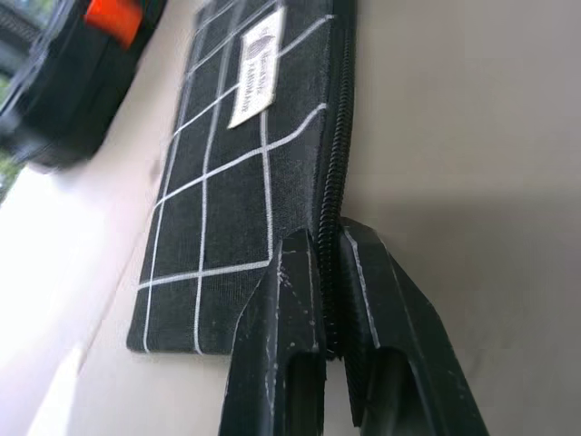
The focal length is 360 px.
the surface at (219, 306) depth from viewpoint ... 12.6 cm
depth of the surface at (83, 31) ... 31.8 cm
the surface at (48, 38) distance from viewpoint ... 32.3 cm
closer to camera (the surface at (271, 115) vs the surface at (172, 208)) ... The surface at (271, 115)
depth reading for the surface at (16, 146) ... 33.3 cm
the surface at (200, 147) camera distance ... 17.4 cm
